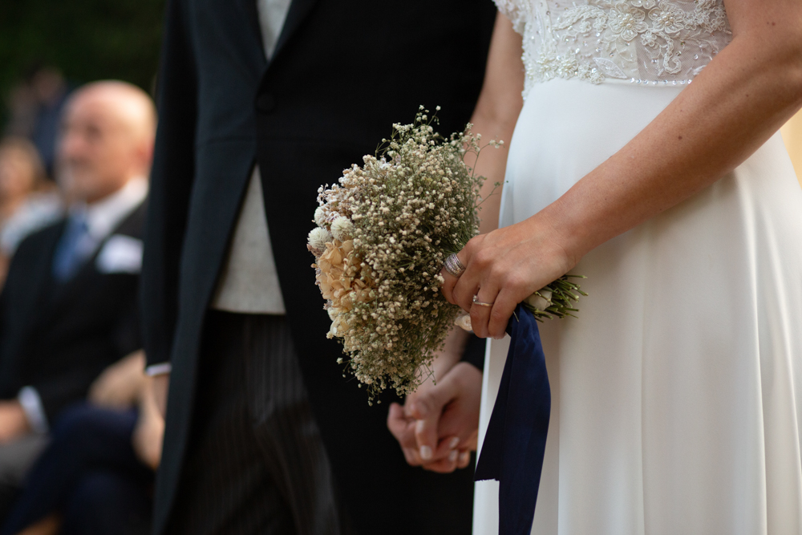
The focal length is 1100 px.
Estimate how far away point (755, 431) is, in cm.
91.2
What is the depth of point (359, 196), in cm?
94.4
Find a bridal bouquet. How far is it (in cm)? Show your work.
Location: (403, 253)
Edge pixels: (372, 398), (425, 111)
Size in pixels = sqrt((425 - 372)**2 + (398 - 111)**2) = 292 px
Real size ~ 25.0 cm
Distance from the camera = focal length * real size / size in pixels = 1100 * 25.0 / 292 = 94.2 cm
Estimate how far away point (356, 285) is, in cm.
93.3
